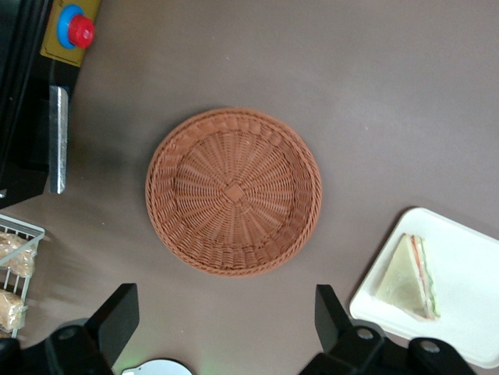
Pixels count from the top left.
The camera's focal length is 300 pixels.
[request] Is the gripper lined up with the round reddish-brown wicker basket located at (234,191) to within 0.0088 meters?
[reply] no
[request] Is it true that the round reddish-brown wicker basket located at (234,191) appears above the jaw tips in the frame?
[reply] yes
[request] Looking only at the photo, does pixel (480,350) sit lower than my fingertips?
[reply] yes
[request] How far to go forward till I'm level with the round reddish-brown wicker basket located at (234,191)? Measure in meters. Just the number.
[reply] 0.381
